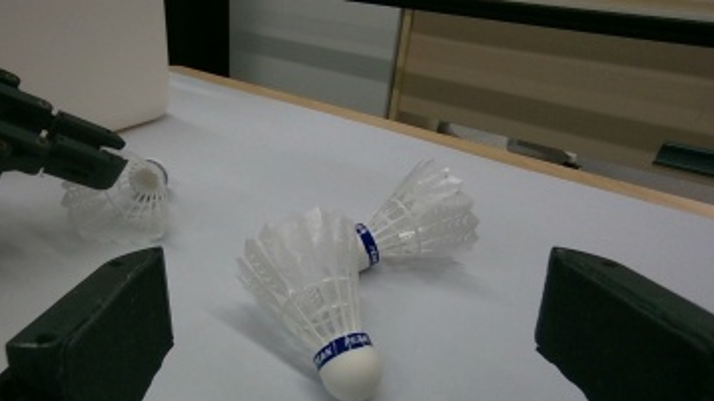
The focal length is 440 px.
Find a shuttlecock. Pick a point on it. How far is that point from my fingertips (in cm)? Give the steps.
Where the fingertips would meet: at (348, 264), depth ≈ 11.2 cm
Shuttlecock: at (298, 274), depth ≈ 19.3 cm
Ahead = object depth − fingertip depth = 19.3 − 11.2 = 8.1 cm
Right of the fingertips ≈ -1.6 cm
Down from the fingertips ≈ 0.9 cm
Distance = √(ahead² + right² + down²) = √(8.1² + (-1.6)² + 0.9²) = 8.3 cm
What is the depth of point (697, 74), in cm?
107.2
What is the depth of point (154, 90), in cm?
42.6
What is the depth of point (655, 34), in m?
0.849
